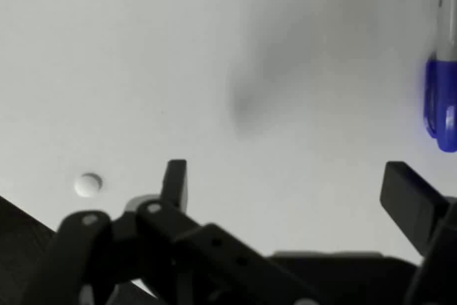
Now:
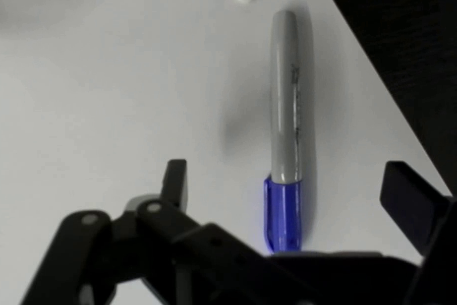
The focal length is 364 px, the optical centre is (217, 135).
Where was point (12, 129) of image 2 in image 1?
[185, 28]
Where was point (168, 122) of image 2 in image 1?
[329, 8]
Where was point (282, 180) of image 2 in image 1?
[449, 57]
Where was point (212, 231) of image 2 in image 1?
on the gripper
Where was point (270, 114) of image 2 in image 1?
out of view
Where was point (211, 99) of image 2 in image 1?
out of view
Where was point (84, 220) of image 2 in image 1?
on the gripper
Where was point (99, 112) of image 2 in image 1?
[263, 4]
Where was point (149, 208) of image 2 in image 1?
on the gripper
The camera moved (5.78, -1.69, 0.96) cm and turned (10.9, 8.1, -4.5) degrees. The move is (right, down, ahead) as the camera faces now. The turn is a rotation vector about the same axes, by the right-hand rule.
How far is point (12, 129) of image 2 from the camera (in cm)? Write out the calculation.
Match in image 1: (185, 28)
Lens distortion: small
Corrected for the turn = (185, 28) rotated by (-10.9, -8.1, 4.5) degrees = (140, 95)
Shift in x = 140 - 12 = 128 px
Pixels from centre = 140 - 217 = -77 px
Depth = (focal length · move right - pixels from centre · move ahead) / shift = (364 · 5.78 - (-77) · 0.96) / 128 = (2103.92 - (-73.92)) / 128 = 2177.84 / 128 = 17.0 cm
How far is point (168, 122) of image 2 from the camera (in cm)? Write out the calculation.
Match in image 1: (329, 8)
Lens distortion: small
Corrected for the turn = (329, 8) rotated by (-10.9, -8.1, 4.5) degrees = (277, 91)
Shift in x = 277 - 168 = 109 px
Pixels from centre = 277 - 217 = 60 px
Depth = (focal length · move right - pixels from centre · move ahead) / shift = (364 · 5.78 - 60 · 0.96) / 109 = (2103.92 - 57.6) / 109 = 2046.32 / 109 = 18.8 cm
